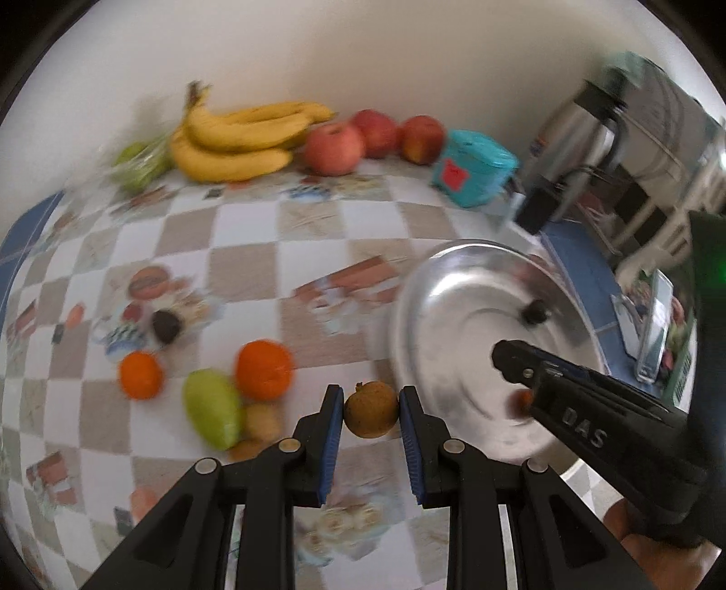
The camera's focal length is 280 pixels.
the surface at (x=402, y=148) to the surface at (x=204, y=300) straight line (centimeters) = 33.4
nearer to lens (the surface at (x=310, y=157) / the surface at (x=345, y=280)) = surface at (x=345, y=280)
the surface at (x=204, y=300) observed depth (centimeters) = 20.4
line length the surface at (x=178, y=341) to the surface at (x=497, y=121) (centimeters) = 59.6
